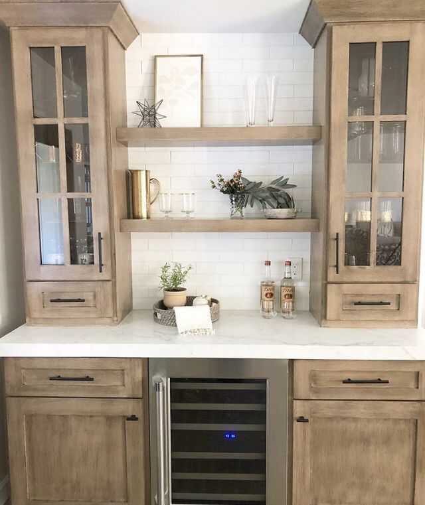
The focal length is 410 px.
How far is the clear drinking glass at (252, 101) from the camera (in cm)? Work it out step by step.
Edge pixels: (251, 77), (250, 126)
True size ≈ 26.4 cm
Apparent size = √((251 − 250)² + (126 − 77)²) = 49 px
Depth = focal length × true size ÷ apparent size = 410 × 26.4 ÷ 49 = 220.9 cm
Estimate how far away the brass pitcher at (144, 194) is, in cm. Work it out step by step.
Edge pixels: (144, 169), (147, 219)
True size ≈ 27.9 cm
Apparent size = √((147 − 144)² + (219 − 169)²) = 50 px
Depth = focal length × true size ÷ apparent size = 410 × 27.9 ÷ 50 = 228.8 cm
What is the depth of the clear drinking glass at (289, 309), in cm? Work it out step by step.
Edge pixels: (288, 300), (288, 319)
True size ≈ 10.7 cm
Apparent size = 319 − 300 = 19 px
Depth = focal length × true size ÷ apparent size = 410 × 10.7 ÷ 19 = 230.9 cm
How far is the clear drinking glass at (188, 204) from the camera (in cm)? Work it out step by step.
Edge pixels: (187, 192), (188, 217)
True size ≈ 13.8 cm
Apparent size = √((188 − 187)² + (217 − 192)²) = 25 px
Depth = focal length × true size ÷ apparent size = 410 × 13.8 ÷ 25 = 226.3 cm
